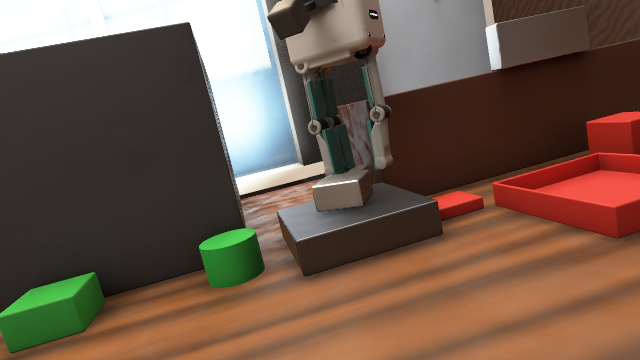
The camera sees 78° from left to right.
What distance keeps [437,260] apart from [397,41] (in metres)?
1.556

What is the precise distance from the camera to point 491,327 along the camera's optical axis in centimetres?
19.4

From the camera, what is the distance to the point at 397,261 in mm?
295

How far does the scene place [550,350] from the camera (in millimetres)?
170

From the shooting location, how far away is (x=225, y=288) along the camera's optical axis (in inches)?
12.49

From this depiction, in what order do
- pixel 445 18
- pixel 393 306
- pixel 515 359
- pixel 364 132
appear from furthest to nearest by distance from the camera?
pixel 445 18, pixel 364 132, pixel 393 306, pixel 515 359

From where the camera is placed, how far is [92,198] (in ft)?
1.134

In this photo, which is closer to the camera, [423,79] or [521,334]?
[521,334]

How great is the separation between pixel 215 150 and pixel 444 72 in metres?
1.583

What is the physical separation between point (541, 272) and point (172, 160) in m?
0.298

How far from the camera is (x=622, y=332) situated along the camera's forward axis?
17.1 centimetres

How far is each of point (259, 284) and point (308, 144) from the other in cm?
121.0

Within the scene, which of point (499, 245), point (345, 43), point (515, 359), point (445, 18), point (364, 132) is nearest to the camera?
point (515, 359)

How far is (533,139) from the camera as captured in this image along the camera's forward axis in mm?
474

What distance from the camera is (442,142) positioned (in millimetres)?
448

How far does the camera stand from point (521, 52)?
1.463 ft

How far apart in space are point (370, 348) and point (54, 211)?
0.966 ft

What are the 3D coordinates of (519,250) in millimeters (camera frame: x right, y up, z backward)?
(134, -47, -268)

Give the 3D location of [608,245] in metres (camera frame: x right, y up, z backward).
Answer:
(0.179, -0.041, -0.248)

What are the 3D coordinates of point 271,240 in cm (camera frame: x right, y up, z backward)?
(-5.1, -6.3, -41.8)

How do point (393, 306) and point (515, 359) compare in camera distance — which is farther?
point (393, 306)

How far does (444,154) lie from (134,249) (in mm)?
334

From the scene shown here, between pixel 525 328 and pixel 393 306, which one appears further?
pixel 393 306
